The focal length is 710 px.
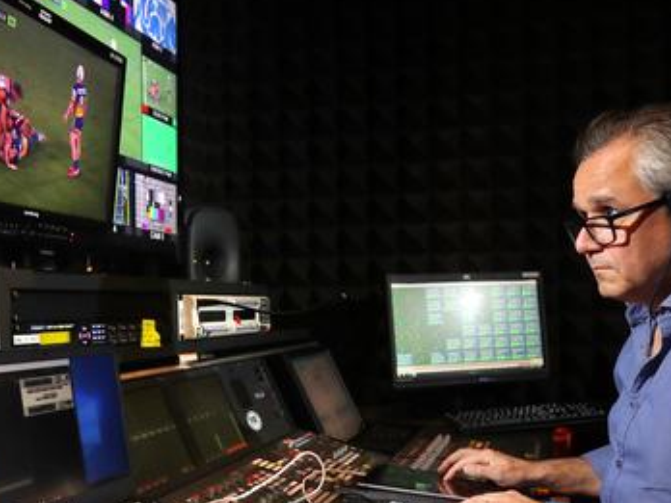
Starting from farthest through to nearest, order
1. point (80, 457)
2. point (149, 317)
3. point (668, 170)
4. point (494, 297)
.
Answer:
point (494, 297) > point (149, 317) > point (668, 170) > point (80, 457)

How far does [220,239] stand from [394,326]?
72 cm

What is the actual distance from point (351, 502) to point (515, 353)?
147 centimetres

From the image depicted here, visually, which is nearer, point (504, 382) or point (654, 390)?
point (654, 390)

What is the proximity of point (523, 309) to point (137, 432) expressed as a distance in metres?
1.75

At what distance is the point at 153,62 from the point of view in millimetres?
2425

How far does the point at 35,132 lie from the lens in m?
1.43

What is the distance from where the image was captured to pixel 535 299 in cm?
275

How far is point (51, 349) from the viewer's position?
3.70 ft

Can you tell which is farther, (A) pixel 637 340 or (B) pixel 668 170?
(A) pixel 637 340

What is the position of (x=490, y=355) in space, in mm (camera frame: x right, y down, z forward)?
(589, 395, 2677)

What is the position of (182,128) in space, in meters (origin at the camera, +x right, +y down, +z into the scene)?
(-0.54, -0.43, 2.56)

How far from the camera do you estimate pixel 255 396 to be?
1848 mm

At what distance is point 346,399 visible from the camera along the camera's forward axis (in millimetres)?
2376

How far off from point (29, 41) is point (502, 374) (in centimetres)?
196

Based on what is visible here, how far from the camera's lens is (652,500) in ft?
4.29

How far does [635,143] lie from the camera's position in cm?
140

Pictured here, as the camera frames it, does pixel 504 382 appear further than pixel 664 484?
Yes

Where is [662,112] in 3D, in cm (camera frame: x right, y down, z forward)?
(64, -27, 139)

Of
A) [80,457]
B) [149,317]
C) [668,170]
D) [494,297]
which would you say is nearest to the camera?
[80,457]

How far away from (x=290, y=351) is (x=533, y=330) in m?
1.05

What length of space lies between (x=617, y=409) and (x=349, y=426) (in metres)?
0.94

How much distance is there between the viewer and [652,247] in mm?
1405
